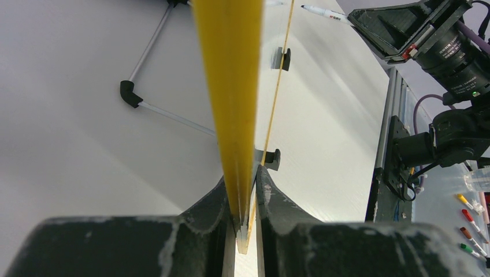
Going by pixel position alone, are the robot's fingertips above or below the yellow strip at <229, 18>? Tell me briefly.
The robot's fingertips appear below the yellow strip at <229, 18> in the image.
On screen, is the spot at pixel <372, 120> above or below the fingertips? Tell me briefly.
The spot at pixel <372, 120> appears above the fingertips in the picture.
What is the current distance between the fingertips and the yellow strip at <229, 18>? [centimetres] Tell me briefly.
The gap between the jaw tips and the yellow strip at <229, 18> is about 11.5 centimetres.
